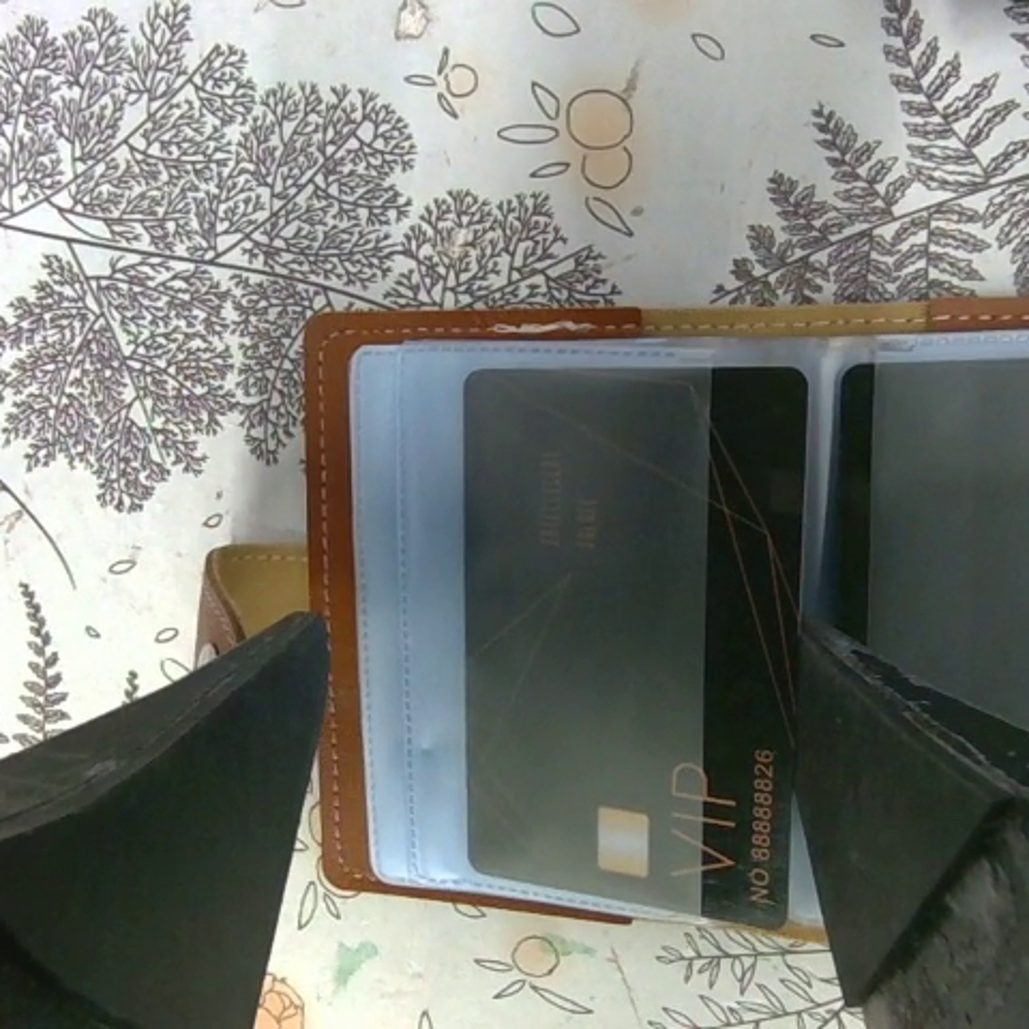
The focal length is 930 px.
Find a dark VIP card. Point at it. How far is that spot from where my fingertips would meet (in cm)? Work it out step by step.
Where the fingertips would meet: at (550, 639), depth ≈ 14.9 cm
Dark VIP card: at (631, 466), depth ≈ 14.1 cm
Ahead = object depth − fingertip depth = 14.1 − 14.9 = -0.8 cm
Right of the fingertips ≈ 1.2 cm
Down from the fingertips ≈ -2.7 cm
Straight-line distance = √(ahead² + right² + down²) = √((-0.8)² + 1.2² + (-2.7)²) = 3.1 cm
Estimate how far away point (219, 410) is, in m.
0.169
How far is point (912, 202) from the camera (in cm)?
14.4
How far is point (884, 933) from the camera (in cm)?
10.2
